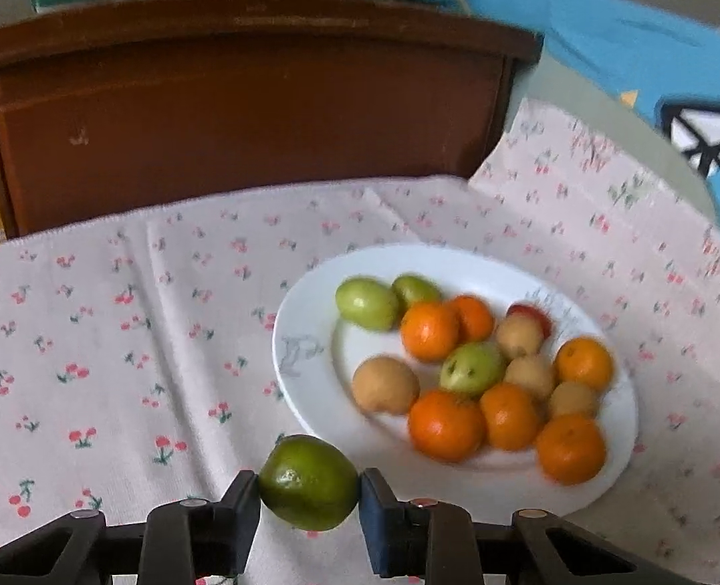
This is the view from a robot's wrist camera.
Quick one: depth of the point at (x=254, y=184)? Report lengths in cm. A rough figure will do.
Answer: 40 centimetres.
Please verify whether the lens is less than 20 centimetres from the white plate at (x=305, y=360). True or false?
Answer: False.
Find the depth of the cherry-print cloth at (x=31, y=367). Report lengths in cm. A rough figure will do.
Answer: 22 centimetres.
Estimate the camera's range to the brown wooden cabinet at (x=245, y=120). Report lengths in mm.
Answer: 359 millimetres.
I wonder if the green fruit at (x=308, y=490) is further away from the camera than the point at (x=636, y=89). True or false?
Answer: False.
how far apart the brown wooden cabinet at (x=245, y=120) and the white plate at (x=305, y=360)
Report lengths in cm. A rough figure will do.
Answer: 21 centimetres.
